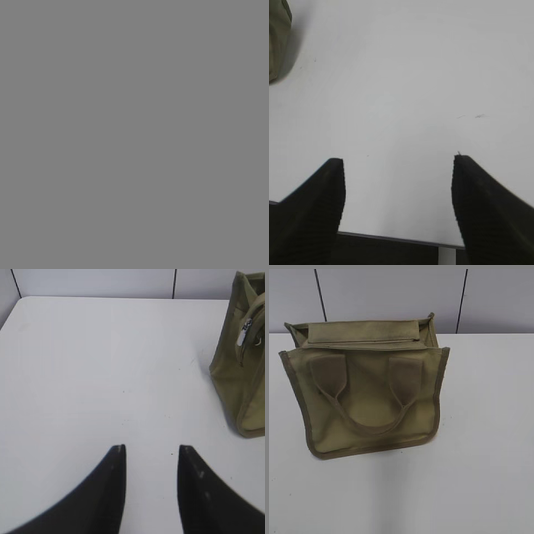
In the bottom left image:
Taken left-right from the claw, the zipper at pixel (244, 331) is located 0.126 meters right.
The gripper's remaining advance to be level with the zipper at pixel (244, 331) is 0.272 meters.
